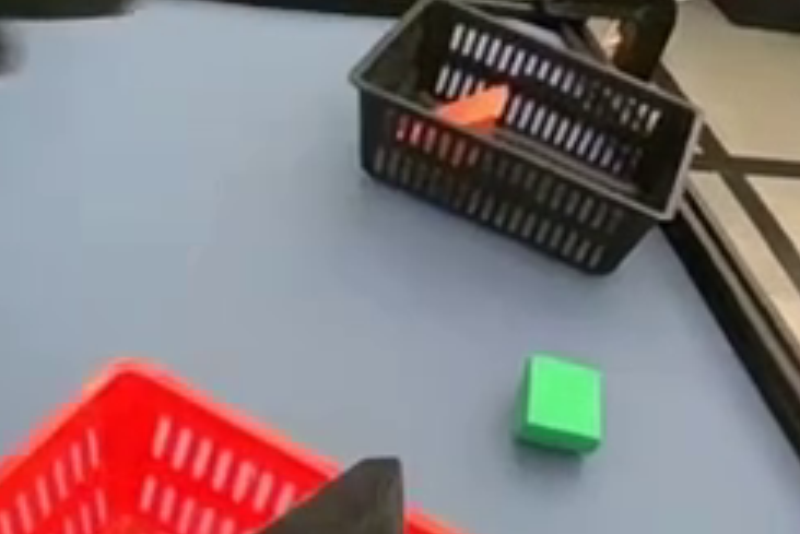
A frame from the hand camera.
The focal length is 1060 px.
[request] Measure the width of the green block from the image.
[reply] 33 millimetres
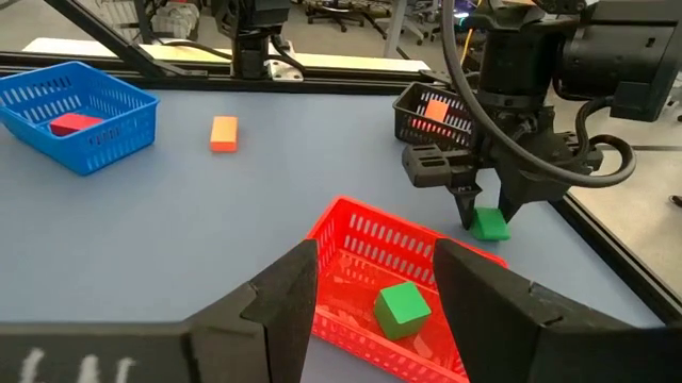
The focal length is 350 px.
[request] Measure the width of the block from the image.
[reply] 37 millimetres
